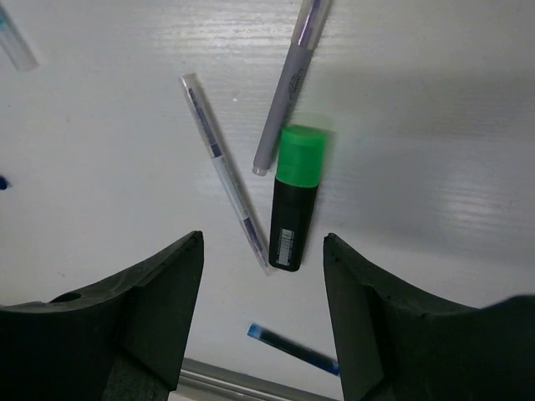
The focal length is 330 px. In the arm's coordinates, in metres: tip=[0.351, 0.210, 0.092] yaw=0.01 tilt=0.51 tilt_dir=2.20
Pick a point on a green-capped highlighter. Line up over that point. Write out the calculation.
Green-capped highlighter: at (302, 148)
Where the gripper would land: (296, 187)
Offset right in the image ≈ 0.003 m
Offset up in the image ≈ 0.025 m
Image right, in the arm's axes = (cos(yaw), sin(yaw)) = (cos(0.01), sin(0.01)) = (1.000, 0.010)
Image up, in the arm's axes = (-sin(yaw), cos(yaw)) = (-0.010, 1.000)
Move = offset right × image right + offset up × image up = 0.003 × (1.000, 0.010) + 0.025 × (-0.010, 1.000) = (0.003, 0.025) m
New position = tip + move = (0.351, 0.210) + (0.003, 0.025) = (0.354, 0.235) m
Length of the move = √(0.003² + 0.025²) = 0.025 m
Already lined up (within 0.02 m)? 0.025 ≥ 0.02, so no
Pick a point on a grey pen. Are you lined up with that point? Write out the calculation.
Grey pen: at (313, 14)
Where the gripper would land: (296, 187)
Offset right in the image ≈ 0.004 m
Offset up in the image ≈ 0.093 m
Image right, in the arm's axes = (cos(yaw), sin(yaw)) = (cos(0.01), sin(0.01)) = (1.000, 0.010)
Image up, in the arm's axes = (-sin(yaw), cos(yaw)) = (-0.010, 1.000)
Move = offset right × image right + offset up × image up = 0.004 × (1.000, 0.010) + 0.093 × (-0.010, 1.000) = (0.003, 0.093) m
New position = tip + move = (0.351, 0.210) + (0.003, 0.093) = (0.354, 0.303) m
Length of the move = √(0.003² + 0.093²) = 0.093 m
Lined up (within 0.02 m)? 0.093 ≥ 0.02, so no
